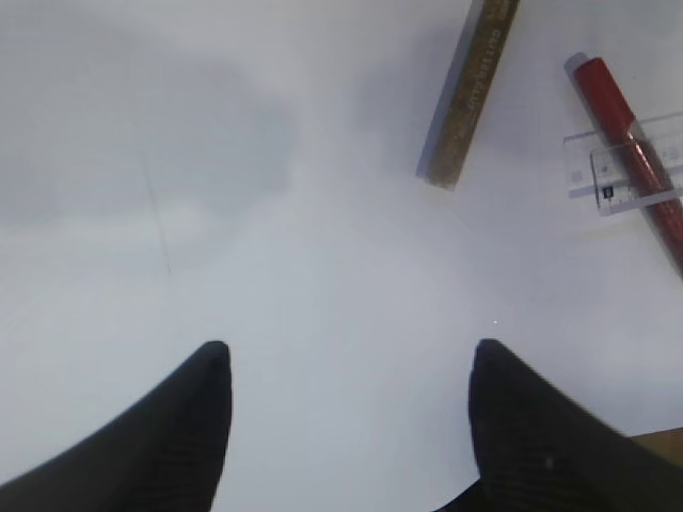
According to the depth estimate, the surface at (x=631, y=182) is 251 mm from the camera.
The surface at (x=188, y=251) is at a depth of 234 mm.
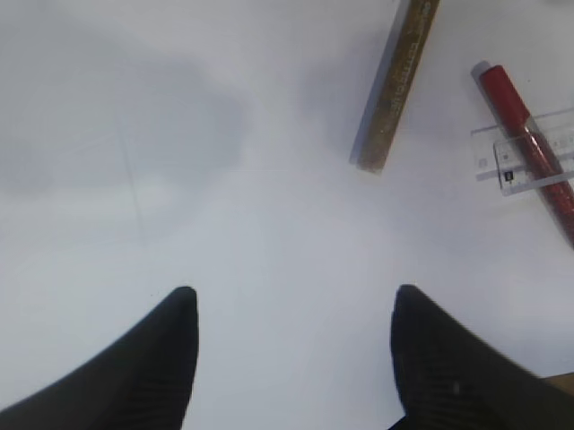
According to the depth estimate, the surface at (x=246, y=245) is 244 mm from the camera.
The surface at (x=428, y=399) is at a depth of 94 mm.
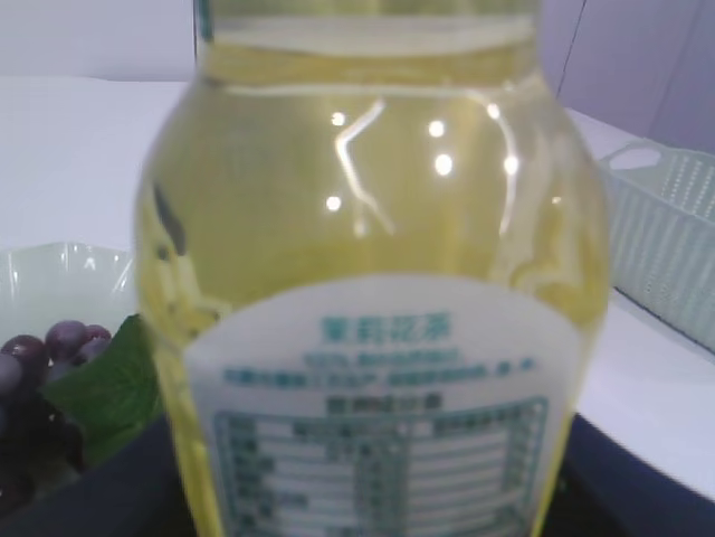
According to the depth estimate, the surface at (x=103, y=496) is 70 mm from the camera.
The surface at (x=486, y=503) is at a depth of 69 mm.
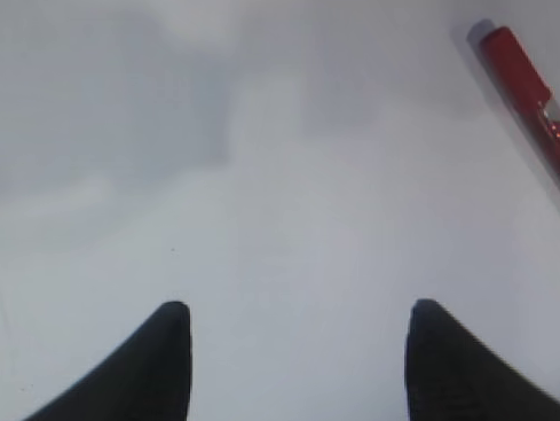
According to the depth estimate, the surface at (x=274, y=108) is 202 mm from the camera.
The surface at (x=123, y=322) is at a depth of 212 mm.
